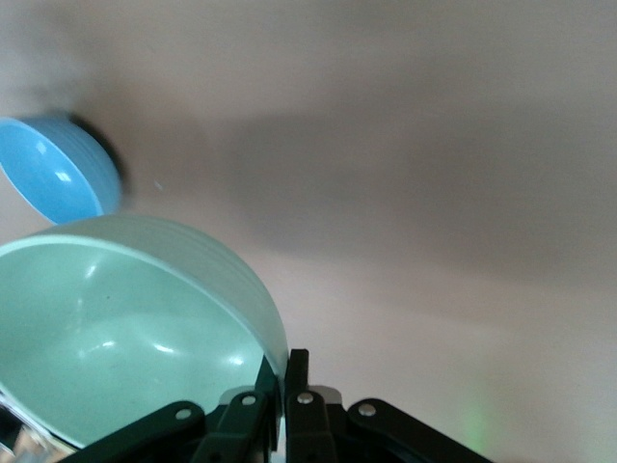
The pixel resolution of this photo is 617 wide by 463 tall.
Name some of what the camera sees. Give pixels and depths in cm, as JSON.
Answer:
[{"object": "blue bowl", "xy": [53, 174], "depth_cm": 41.9}]

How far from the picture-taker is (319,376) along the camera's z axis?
1.611 feet

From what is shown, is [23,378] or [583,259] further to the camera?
[583,259]

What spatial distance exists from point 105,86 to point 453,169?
1.038ft

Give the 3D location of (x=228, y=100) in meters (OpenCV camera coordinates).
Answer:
(-0.067, -0.106, 0.299)

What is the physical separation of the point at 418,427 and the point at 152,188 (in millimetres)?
379

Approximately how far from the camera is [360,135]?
27.0 centimetres

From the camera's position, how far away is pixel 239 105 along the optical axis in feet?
0.973

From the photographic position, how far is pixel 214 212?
38.6 cm

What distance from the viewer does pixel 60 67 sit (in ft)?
1.160

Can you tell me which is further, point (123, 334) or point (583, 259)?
point (583, 259)

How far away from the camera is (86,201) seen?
1.388 feet

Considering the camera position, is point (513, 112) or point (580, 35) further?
point (513, 112)

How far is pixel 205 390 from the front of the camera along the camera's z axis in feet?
0.652

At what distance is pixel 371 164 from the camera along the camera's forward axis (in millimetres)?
279

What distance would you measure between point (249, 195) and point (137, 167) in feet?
0.450

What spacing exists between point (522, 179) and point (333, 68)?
145 millimetres

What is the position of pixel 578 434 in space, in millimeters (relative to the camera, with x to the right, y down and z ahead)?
(262, 197, 362)
